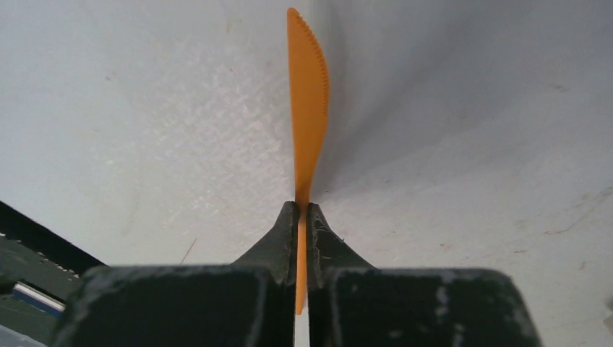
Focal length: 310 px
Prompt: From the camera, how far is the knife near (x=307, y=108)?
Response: 0.120 m

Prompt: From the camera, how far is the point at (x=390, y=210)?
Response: 0.159 m

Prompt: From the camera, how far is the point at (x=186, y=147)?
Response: 0.146 m

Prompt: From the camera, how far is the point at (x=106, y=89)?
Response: 0.131 m

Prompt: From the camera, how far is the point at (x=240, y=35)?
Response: 0.115 m

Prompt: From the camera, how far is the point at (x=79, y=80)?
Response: 0.130 m

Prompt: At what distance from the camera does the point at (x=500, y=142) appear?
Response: 0.132 m

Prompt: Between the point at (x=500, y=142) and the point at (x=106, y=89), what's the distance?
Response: 0.170 m

